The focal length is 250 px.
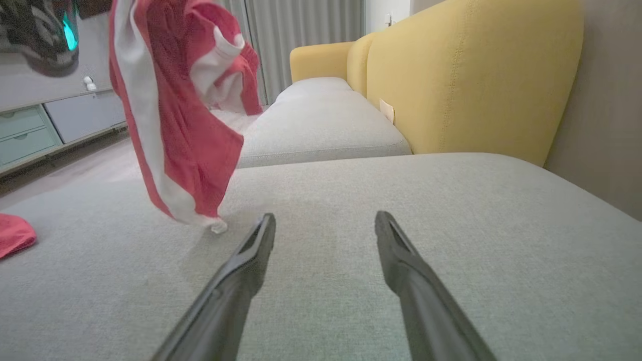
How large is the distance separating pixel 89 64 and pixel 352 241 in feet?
12.216

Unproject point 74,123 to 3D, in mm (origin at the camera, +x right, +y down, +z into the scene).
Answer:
(-2068, -648, 1972)

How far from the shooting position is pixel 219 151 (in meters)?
0.255

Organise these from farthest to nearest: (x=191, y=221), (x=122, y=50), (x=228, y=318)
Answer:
(x=191, y=221)
(x=122, y=50)
(x=228, y=318)

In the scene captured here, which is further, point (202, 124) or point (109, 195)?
point (109, 195)

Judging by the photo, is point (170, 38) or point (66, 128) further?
point (66, 128)

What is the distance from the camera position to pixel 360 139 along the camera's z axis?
2.271ft

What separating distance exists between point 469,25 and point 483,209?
0.431 metres

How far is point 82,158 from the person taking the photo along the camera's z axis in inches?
81.47

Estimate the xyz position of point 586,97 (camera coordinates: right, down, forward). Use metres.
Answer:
(0.578, -0.225, 0.506)

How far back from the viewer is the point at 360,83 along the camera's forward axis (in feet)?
5.422

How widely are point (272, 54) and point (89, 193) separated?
361.8cm

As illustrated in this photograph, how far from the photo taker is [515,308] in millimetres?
188

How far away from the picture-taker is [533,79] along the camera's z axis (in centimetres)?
51.1

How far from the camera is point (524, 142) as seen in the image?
58.0 cm

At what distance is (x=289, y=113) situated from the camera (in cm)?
97.4

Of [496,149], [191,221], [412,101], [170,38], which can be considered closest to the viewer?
[170,38]

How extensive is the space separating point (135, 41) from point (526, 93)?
27.28 inches

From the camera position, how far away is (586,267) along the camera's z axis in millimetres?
215

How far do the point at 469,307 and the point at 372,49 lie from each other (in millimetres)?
1471

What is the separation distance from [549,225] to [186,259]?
1.299 feet

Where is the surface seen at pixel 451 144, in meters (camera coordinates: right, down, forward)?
(0.320, -0.138, 0.602)

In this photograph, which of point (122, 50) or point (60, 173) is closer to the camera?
point (122, 50)
